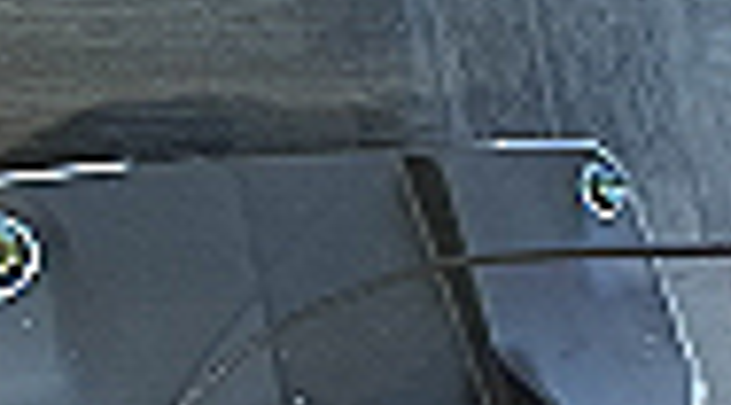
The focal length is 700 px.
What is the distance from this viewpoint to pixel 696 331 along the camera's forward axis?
115.6 centimetres

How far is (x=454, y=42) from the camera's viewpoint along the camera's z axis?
1.014 meters

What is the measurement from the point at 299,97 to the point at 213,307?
0.436m

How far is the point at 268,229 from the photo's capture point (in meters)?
0.558

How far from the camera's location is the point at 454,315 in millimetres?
600

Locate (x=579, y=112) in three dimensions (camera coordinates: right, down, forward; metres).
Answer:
(0.336, -0.141, 1.112)

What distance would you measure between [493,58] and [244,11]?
39.3cm

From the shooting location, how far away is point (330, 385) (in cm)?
52.3

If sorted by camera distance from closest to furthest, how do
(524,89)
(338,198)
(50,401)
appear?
(50,401) → (338,198) → (524,89)

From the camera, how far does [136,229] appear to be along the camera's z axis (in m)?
0.466

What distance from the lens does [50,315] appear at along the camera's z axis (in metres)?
0.421

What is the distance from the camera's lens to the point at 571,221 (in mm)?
669

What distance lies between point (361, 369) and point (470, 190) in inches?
7.44

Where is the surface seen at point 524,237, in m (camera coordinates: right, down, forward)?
(0.143, 0.032, 0.635)

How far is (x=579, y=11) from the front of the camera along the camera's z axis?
3.809 feet

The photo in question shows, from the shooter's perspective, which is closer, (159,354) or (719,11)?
(159,354)

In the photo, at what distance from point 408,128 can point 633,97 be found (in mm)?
467

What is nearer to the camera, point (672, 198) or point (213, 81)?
point (213, 81)

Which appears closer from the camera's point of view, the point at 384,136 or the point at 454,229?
the point at 454,229

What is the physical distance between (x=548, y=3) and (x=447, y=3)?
8.18 inches

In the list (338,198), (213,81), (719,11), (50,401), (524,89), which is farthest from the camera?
(719,11)

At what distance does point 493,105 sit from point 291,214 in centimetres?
53.6

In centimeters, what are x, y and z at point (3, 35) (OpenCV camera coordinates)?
(-36.6, -16.9, 69.3)
